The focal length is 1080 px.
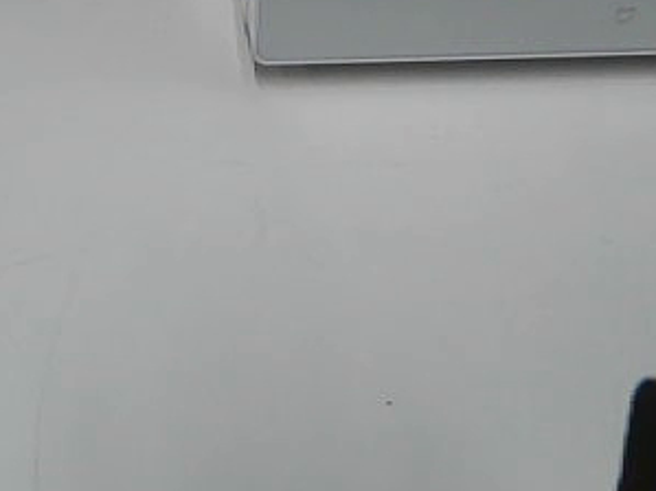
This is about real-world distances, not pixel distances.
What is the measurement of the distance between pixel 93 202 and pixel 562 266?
208 mm

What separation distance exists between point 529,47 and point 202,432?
0.264 m

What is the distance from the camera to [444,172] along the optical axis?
0.514 metres

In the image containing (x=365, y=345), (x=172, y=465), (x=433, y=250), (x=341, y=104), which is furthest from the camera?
(x=341, y=104)

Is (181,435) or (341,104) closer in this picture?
(181,435)

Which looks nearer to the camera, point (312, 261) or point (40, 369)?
point (40, 369)

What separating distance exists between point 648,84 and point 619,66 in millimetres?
17

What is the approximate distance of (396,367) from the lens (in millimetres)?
441

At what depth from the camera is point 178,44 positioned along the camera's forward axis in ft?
1.836

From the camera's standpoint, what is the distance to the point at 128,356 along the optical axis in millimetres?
433

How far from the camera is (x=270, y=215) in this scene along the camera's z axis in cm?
48.8

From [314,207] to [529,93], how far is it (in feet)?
0.439

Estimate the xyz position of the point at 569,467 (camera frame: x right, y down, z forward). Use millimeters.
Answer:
(89, 83, 419)

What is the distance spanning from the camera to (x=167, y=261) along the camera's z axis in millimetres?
466

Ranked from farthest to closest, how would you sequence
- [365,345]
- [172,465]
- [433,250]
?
[433,250] > [365,345] > [172,465]

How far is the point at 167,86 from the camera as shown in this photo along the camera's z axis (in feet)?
1.765

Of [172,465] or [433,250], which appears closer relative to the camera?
[172,465]

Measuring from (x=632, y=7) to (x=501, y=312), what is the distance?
17.9 centimetres

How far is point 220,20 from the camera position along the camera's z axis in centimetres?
57.5

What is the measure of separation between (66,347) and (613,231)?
0.244 m

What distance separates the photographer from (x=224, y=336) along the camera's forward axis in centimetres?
44.3

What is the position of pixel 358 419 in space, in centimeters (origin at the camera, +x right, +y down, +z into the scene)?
(1.2, 6.7, 42.3)

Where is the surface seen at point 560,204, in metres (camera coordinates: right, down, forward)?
(0.104, -0.018, 0.505)
